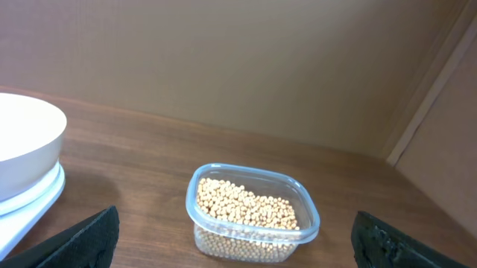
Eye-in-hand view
You're trying to reach the white scale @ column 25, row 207. Move left or right?
left
Relative to my fingertips, how far to the side is the white bowl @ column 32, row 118? Use cm. Roughly is fine.
left 28
